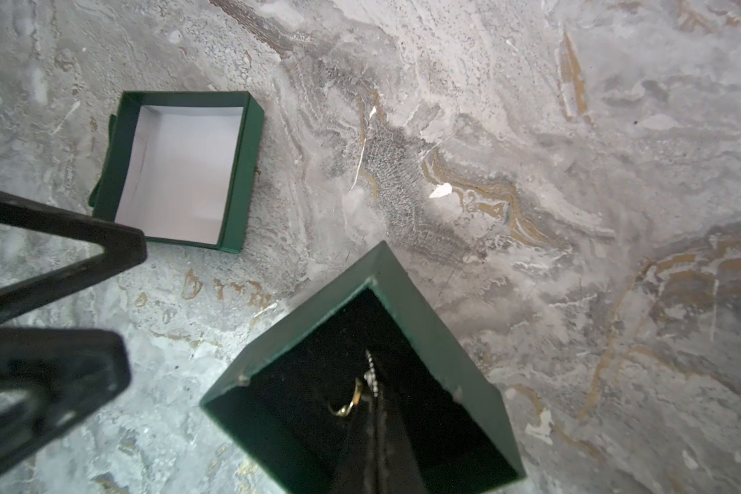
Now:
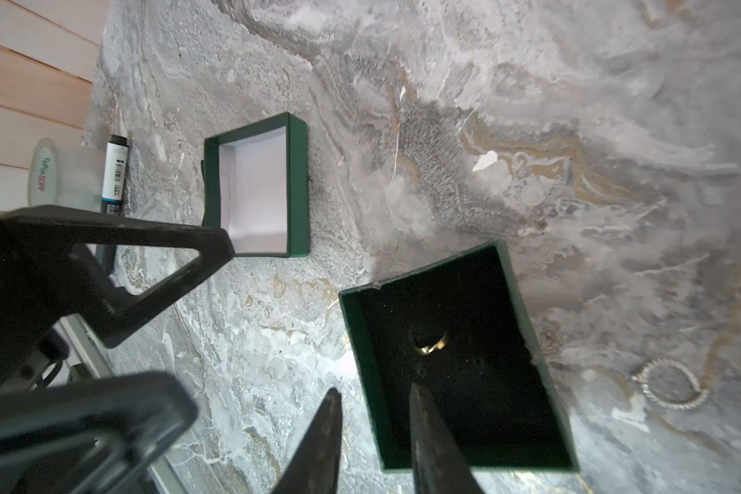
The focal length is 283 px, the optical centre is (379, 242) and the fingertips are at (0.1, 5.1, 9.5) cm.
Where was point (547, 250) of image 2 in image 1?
[485, 277]
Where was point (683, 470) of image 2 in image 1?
[575, 477]
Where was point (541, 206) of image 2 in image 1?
[483, 239]
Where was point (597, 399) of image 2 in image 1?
[515, 416]
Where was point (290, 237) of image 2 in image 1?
[224, 228]
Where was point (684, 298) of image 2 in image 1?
[580, 328]
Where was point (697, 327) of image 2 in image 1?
[588, 352]
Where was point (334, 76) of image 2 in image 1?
[304, 76]
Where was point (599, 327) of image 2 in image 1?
[520, 350]
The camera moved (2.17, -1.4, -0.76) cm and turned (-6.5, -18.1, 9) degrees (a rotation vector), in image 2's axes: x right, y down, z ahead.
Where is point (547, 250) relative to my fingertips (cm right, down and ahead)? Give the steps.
Match in image 1: (485, 277)
Lens distortion: small
With the camera's turn undone = (485, 277) rotated by (6.5, 18.1, -9) degrees = (607, 220)
Parallax in x = 607 - 547 = 60 px
Pixels from centre = 607 - 379 = 228 px
Depth = (focal length * move right - pixels from centre * move ahead) / parallax = (283 * 2.17 - 228 * (-0.76)) / 60 = (614.11 - (-173.28)) / 60 = 787.39 / 60 = 13.1 cm
Right of the camera = (x - centre x) * depth / focal length = (547 - 379) * 13.1 / 283 = 7.8 cm
Down from the camera = (y - centre y) * depth / focal length = (250 - 242) * 13.1 / 283 = 0.4 cm
From the fingertips = (right, down, depth) - fingertips = (7.8, 0.4, 13.1) - (0.1, 5.1, 9.5) = (7.7, -4.7, 3.6) cm
Between the fingers? no
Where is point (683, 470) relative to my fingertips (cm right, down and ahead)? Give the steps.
Match in image 1: (575, 477)
Lens distortion: small
With the camera's turn undone = (575, 477) rotated by (6.5, 18.1, -9) degrees = (767, 450)
Parallax in x = 767 - 683 = 84 px
Pixels from centre = 767 - 379 = 388 px
Depth = (focal length * move right - pixels from centre * move ahead) / parallax = (283 * 2.17 - 388 * (-0.76)) / 84 = (614.11 - (-294.88)) / 84 = 908.99 / 84 = 10.8 cm
Right of the camera ~ 11.6 cm
Down from the camera ~ 8.1 cm
From the fingertips = (right, down, depth) - fingertips = (11.6, 8.1, 10.8) - (0.1, 5.1, 9.5) = (11.5, 3.0, 1.3) cm
Between the fingers? no
